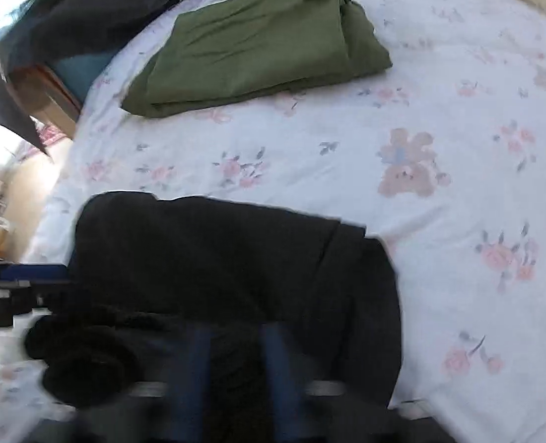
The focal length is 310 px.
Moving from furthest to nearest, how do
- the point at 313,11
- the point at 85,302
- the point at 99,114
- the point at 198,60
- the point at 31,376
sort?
the point at 99,114, the point at 198,60, the point at 313,11, the point at 31,376, the point at 85,302

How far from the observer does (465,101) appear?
24.4 centimetres

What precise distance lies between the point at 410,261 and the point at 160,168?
0.254m

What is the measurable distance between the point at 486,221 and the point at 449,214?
3.1 cm

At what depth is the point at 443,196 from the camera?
208mm

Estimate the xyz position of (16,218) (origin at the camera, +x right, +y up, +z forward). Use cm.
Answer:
(-150.6, 6.3, 134.4)

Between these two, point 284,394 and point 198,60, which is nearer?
point 284,394

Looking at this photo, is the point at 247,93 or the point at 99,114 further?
the point at 99,114

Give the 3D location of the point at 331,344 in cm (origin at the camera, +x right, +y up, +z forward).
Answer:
(3.4, -6.7, 15.9)

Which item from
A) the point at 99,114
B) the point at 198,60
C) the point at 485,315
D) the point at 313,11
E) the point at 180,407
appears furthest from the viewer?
the point at 99,114

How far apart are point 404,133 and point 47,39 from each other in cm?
53.3

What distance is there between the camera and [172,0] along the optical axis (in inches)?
23.43

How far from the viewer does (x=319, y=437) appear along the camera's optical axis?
58 mm

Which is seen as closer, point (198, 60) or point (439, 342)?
point (439, 342)

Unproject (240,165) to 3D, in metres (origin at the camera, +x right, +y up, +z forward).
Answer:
(-0.029, 0.052, 0.276)

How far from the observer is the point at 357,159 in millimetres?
247

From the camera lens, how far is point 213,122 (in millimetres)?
321

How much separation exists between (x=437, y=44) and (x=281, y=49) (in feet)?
0.664

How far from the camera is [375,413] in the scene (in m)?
0.066

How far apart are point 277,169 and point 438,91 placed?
190mm

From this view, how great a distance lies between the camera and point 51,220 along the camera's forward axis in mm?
308

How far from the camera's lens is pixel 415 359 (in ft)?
0.516

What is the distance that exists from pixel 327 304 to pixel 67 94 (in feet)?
1.721
